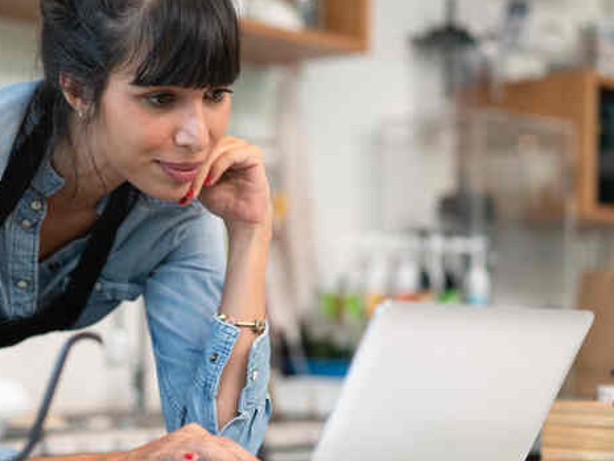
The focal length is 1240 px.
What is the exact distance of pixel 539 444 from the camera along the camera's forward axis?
5.69 ft

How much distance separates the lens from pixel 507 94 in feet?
12.5

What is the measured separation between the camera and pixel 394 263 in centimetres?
342

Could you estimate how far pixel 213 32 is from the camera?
4.53ft

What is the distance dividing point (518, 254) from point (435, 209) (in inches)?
11.5

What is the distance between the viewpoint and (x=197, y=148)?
1433 millimetres

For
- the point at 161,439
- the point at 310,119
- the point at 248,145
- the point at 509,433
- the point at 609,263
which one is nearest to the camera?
the point at 509,433

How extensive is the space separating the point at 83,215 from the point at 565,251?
235cm

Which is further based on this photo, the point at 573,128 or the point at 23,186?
the point at 573,128

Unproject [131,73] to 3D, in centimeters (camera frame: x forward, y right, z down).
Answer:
(141, -20, -18)

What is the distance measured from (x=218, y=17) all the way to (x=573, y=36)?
116 inches

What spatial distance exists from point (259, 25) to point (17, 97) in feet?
4.70

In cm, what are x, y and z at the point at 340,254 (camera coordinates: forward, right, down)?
(349, 9, 7)

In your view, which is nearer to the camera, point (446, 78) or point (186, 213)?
point (186, 213)

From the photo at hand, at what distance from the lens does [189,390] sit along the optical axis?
1.57 m

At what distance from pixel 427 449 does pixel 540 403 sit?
146mm

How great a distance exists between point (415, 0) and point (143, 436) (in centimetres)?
179

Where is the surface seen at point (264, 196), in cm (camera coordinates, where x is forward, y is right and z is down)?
(162, -6, -4)

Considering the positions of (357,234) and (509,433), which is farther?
(357,234)

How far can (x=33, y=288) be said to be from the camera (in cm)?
159

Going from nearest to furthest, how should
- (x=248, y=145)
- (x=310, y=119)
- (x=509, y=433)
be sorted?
(x=509, y=433)
(x=248, y=145)
(x=310, y=119)

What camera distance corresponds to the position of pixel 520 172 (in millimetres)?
3604

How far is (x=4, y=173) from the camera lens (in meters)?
1.45
